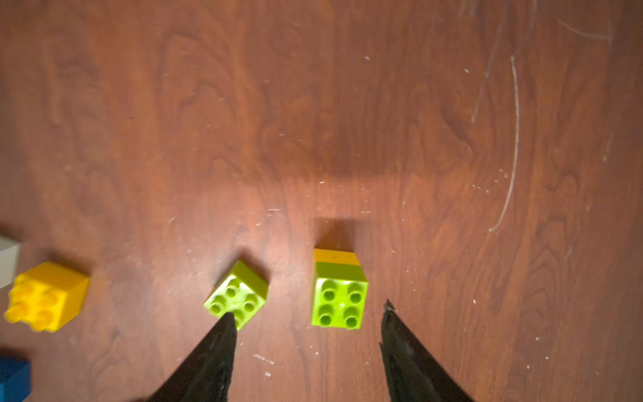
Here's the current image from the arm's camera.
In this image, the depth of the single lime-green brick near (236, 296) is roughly 0.151 m.
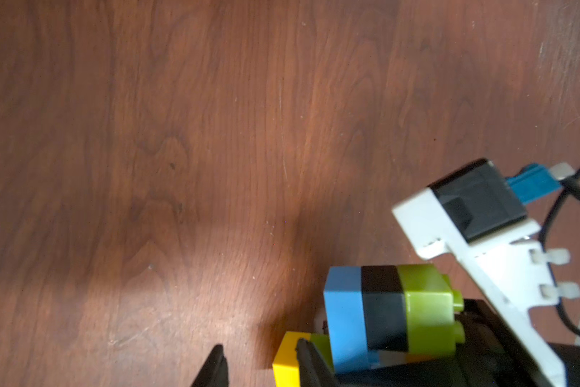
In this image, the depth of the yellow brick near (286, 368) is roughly 0.139 m.
